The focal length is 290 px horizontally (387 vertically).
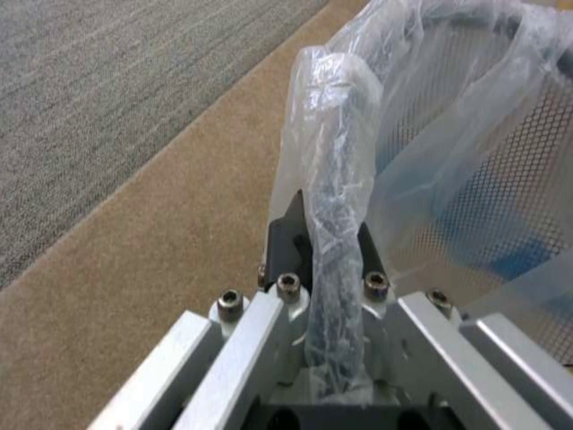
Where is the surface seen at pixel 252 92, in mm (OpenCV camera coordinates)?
(-73, -188, 582)

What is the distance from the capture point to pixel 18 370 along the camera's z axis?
29.7cm

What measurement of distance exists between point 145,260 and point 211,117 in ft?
0.774

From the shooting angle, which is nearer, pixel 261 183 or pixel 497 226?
pixel 497 226

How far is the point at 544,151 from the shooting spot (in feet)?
0.555

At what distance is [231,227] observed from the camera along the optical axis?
42.8 cm

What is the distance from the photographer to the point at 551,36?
0.145 metres

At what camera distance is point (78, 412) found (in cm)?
29.0

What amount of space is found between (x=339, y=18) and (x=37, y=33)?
69.2 cm

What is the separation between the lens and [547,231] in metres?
0.182

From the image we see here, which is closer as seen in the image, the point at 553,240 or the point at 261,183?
the point at 553,240

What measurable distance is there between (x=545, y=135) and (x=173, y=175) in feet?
1.422

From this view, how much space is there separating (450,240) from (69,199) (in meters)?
0.465

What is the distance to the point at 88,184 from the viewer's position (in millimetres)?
415

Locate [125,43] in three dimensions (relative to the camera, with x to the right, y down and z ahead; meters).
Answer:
(-0.332, -0.263, 0.578)

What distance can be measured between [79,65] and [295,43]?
45.2cm

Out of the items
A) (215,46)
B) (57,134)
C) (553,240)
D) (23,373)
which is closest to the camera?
(553,240)

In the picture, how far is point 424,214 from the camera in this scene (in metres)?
0.211

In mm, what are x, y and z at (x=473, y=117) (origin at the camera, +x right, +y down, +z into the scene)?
(109, -44, 171)

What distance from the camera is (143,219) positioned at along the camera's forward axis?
1.329 feet

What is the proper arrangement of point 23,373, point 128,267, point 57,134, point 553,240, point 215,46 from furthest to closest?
1. point 215,46
2. point 57,134
3. point 128,267
4. point 23,373
5. point 553,240

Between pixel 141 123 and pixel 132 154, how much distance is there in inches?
2.21

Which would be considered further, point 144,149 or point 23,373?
point 144,149
